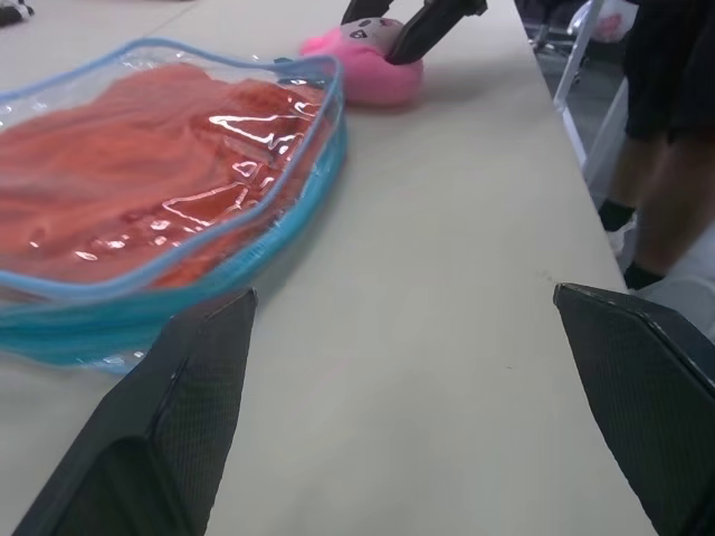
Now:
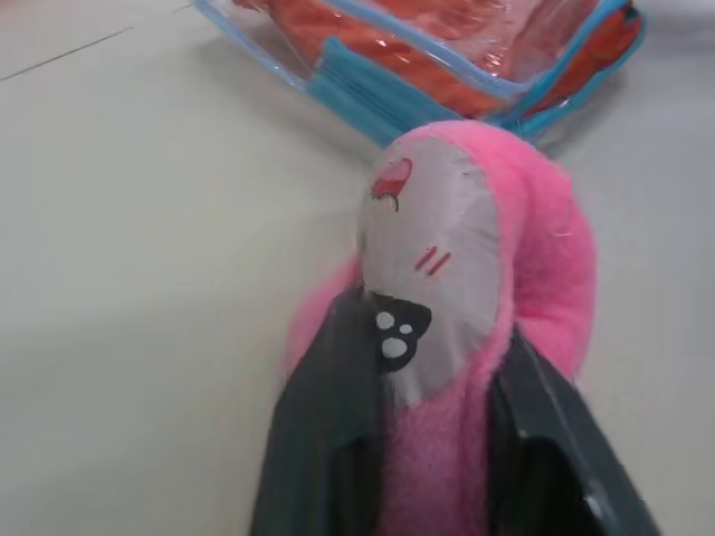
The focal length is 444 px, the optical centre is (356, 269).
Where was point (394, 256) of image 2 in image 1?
out of view
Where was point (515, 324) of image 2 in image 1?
out of view
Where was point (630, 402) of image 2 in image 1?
out of view
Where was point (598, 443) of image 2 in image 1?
on the gripper
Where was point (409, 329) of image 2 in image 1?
out of view
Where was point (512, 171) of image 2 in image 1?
out of view
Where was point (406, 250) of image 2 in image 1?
out of view
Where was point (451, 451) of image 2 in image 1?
out of view
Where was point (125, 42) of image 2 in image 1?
out of view
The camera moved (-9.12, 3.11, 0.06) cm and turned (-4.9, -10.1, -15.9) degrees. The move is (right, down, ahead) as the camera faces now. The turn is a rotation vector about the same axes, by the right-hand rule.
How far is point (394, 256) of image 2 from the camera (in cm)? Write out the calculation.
Same point in image 1: out of view, so can't triangulate
Depth by eye ≈ 7.4 cm
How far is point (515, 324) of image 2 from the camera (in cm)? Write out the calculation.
Same point in image 1: out of view, so can't triangulate
Depth by eye ≈ 6.9 cm
